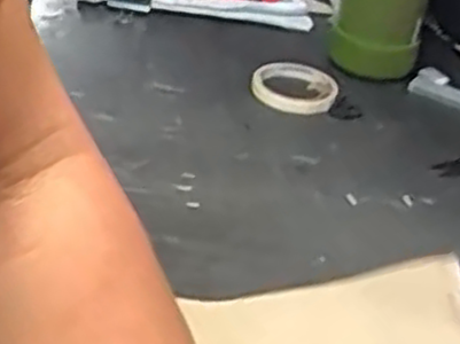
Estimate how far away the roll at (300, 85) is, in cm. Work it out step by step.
Opposite edges: (250, 81), (338, 95)
True size ≈ 8.9 cm
Size in pixels = √((338 - 250)² + (95 - 81)²) = 89 px
Focal length ≈ 880 px
Distance from the camera = focal length · true size / size in pixels = 880 · 8.9 / 89 = 88.0 cm
